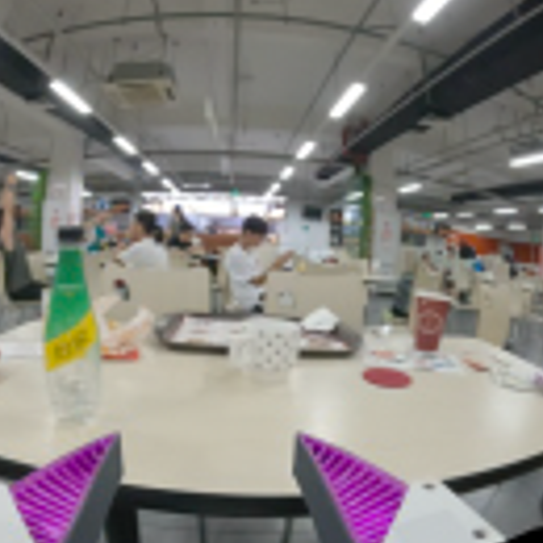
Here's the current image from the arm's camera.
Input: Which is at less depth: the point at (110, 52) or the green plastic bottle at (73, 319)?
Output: The green plastic bottle at (73, 319) is in front.
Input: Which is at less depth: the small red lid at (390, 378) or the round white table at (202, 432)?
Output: The round white table is in front.
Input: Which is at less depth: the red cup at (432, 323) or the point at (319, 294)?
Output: The red cup at (432, 323) is in front.
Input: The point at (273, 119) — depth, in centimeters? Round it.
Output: The camera is 636 cm from the point at (273, 119).
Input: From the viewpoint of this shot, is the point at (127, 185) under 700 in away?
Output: Yes
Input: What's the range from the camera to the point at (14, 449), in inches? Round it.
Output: 10 in from the camera.
